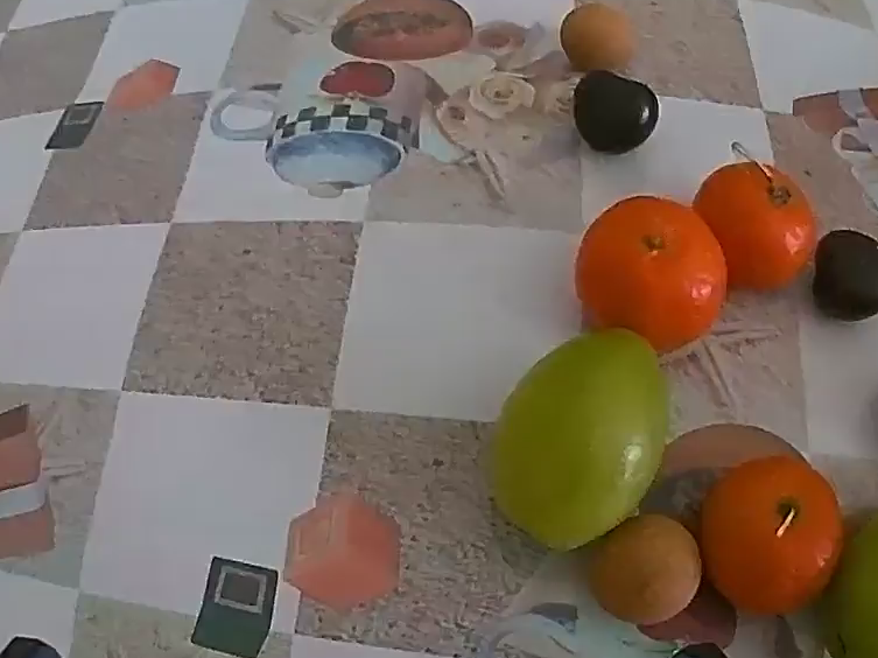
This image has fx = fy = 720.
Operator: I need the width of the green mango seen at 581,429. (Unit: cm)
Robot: 3.8 cm
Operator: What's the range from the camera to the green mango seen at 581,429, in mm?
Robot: 148 mm
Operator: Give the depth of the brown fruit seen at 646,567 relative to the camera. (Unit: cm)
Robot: 14.9 cm
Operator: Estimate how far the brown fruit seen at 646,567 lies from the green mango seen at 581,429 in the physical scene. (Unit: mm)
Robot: 35 mm
